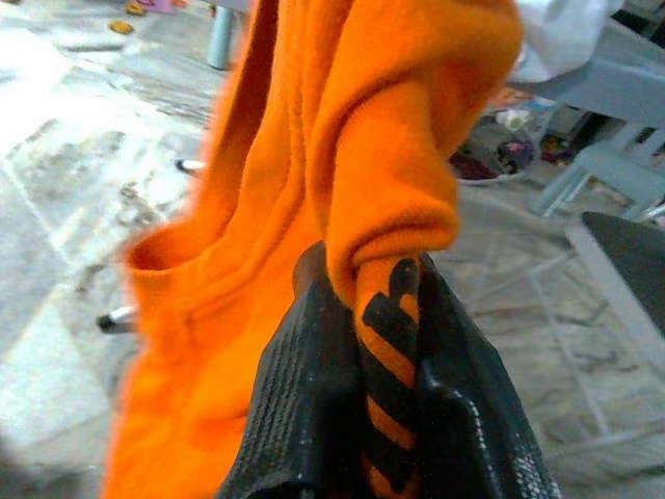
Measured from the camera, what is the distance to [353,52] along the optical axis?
0.060 metres

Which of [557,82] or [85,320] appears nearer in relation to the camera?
[557,82]

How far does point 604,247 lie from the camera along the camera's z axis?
800mm

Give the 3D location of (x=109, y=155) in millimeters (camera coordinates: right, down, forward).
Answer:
(-629, -253, 1167)

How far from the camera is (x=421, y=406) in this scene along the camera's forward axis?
5.7 cm

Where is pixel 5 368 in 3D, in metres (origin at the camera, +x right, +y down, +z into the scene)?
(-0.580, 0.216, 0.737)

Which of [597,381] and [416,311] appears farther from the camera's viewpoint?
[597,381]

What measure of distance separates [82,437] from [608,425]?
1.154 metres

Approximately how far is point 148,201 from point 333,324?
1142 millimetres

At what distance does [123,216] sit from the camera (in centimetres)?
103.3

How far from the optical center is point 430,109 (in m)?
0.064

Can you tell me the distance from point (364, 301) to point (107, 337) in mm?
901

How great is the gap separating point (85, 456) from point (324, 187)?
0.810 m

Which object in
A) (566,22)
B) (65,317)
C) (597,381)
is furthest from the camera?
(597,381)

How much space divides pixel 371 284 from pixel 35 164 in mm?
1290

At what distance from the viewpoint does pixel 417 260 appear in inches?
2.47

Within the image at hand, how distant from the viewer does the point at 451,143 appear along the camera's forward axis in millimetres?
69

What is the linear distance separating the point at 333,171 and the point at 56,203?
1159 mm

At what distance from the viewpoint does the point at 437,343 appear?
6.0 centimetres

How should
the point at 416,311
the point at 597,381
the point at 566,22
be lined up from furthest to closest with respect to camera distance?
the point at 597,381, the point at 566,22, the point at 416,311

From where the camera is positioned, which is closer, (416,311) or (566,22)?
(416,311)

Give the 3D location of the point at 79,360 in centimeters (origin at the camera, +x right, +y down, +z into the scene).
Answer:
(-47.7, 21.4, 78.0)

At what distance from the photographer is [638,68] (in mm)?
359
